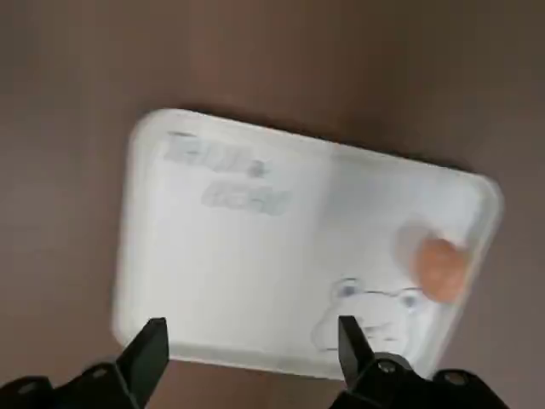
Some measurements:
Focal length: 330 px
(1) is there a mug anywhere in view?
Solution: No, no mug in view.
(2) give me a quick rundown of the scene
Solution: A white rectangular tray with rounded corners and a cartoon animal face printed on it sits at an angle on a brown surface. A brownish-orange, egg-like object rests near its right edge. Two black gripper fingers poke in from the bottom, and the image is a bit blurry.
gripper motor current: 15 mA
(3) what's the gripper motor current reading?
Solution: The gripper motor current is 15 mA.
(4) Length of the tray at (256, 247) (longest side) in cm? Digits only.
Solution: 33.0
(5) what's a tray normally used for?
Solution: It's for holding or carrying items, often food or dishes.
